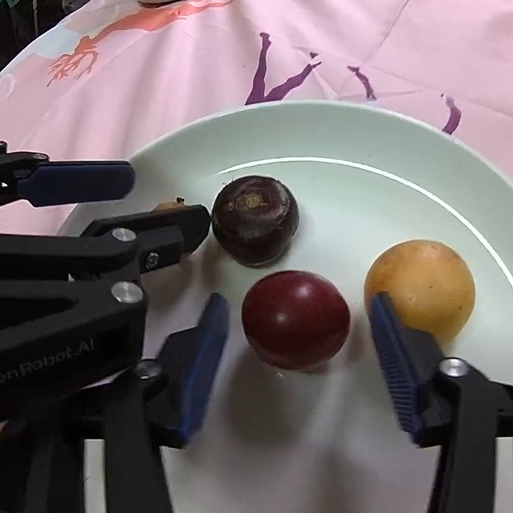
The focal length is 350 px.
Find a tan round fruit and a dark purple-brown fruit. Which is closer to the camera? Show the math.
Tan round fruit: at (427, 281), depth ≈ 12.3 cm
Dark purple-brown fruit: at (255, 211), depth ≈ 15.5 cm
Depths: 12.3 < 15.5
Closer: tan round fruit
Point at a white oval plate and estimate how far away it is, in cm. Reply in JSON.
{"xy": [300, 480], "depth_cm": 11.2}
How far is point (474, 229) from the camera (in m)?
0.157
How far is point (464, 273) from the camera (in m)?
0.126
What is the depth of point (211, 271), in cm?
16.4
